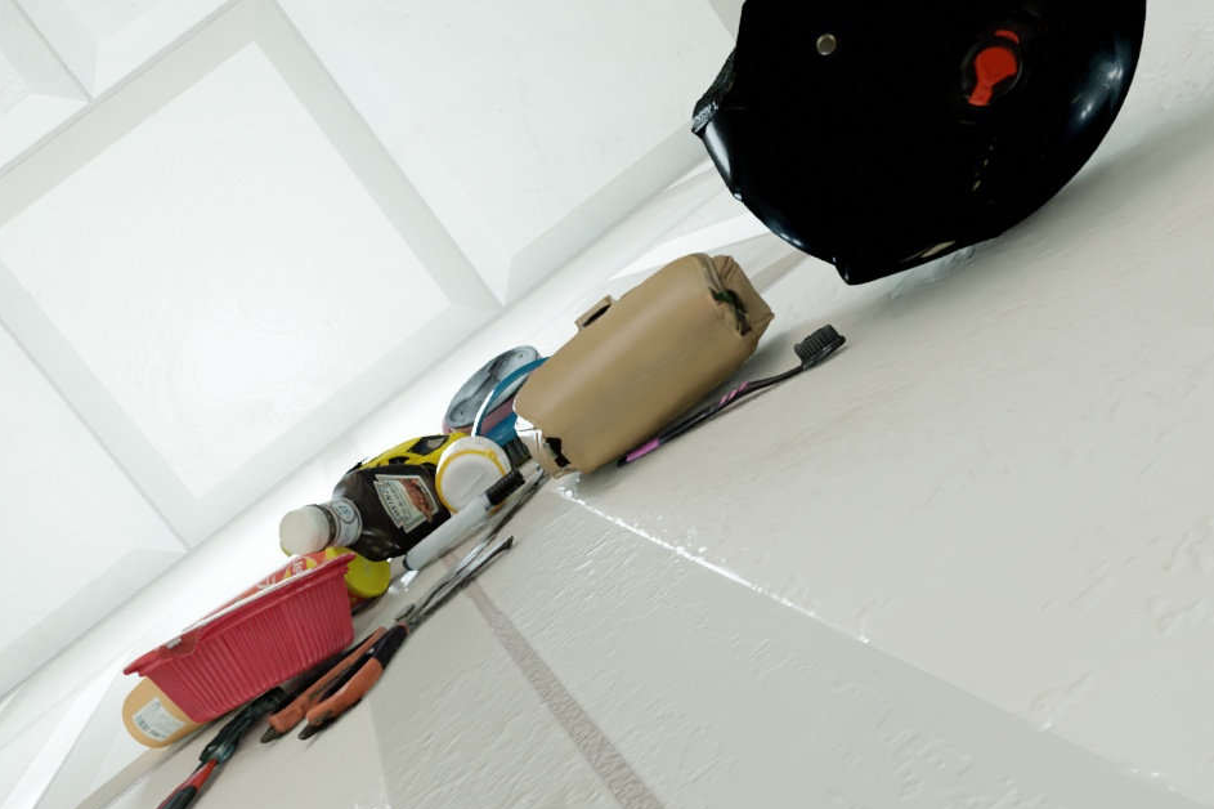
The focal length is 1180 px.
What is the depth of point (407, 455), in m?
1.141
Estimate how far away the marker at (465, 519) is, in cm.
96.6
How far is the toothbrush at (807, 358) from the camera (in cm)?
77.9
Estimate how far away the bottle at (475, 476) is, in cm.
102.1
